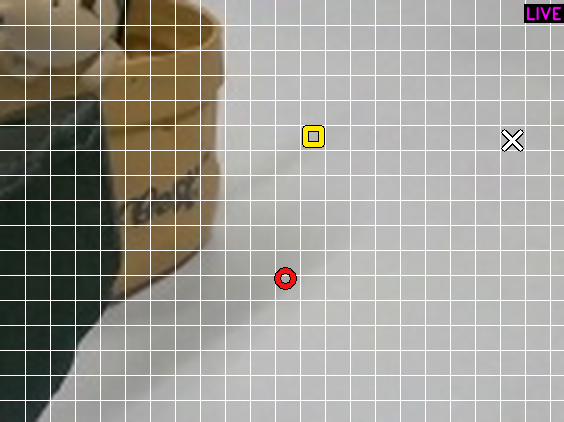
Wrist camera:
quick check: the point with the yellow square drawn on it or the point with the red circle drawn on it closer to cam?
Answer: the point with the red circle drawn on it
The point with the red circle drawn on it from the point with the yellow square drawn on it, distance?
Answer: about 11.1 cm
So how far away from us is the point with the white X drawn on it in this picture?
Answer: about 36.9 cm
